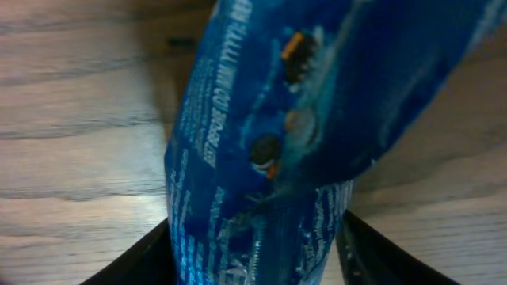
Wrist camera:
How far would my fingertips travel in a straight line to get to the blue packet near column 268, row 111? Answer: 2.3 inches
